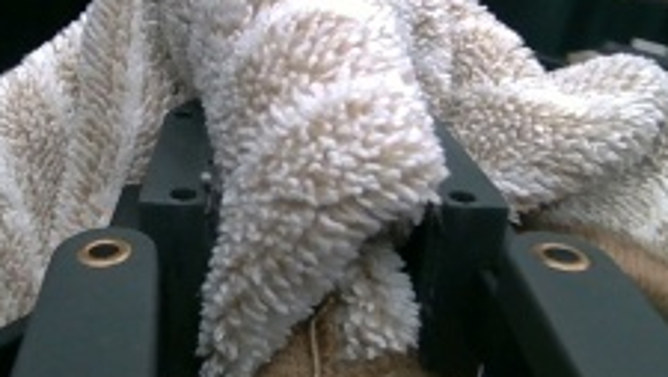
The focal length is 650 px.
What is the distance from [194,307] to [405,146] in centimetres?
3.2

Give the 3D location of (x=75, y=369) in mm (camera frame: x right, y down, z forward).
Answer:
(-22, 16, 55)

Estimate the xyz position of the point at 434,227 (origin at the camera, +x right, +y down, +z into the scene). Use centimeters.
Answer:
(1.2, 0.4, 7.9)

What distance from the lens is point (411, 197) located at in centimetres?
7.6

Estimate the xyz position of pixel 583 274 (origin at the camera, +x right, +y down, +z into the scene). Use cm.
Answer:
(2.6, 0.9, 7.4)

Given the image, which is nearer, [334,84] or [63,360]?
[63,360]

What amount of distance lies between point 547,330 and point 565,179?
45 millimetres

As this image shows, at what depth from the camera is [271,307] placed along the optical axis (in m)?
0.076

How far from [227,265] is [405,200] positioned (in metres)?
0.022

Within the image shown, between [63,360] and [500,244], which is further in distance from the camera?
[500,244]

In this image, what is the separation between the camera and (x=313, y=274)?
7.5 cm

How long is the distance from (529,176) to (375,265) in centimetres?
3.7

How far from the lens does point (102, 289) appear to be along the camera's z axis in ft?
0.210

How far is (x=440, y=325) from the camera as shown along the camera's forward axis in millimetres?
82

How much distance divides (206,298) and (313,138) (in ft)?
0.076

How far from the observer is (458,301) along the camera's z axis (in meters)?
0.082

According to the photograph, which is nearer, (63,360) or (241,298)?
(63,360)

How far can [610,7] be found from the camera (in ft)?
5.091

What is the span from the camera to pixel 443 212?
7.8 cm

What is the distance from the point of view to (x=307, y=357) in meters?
0.078
